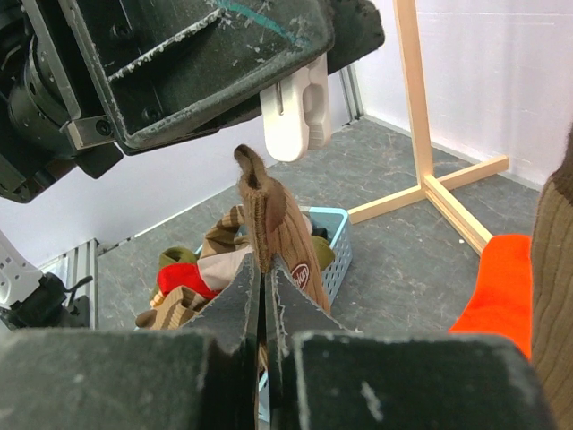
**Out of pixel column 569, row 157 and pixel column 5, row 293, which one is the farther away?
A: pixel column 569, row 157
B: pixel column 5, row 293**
B

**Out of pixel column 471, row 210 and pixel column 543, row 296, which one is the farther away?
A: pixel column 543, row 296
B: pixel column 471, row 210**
B

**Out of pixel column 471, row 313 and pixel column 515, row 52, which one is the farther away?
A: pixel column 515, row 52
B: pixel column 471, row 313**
A

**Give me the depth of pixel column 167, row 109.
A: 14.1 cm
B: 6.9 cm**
A

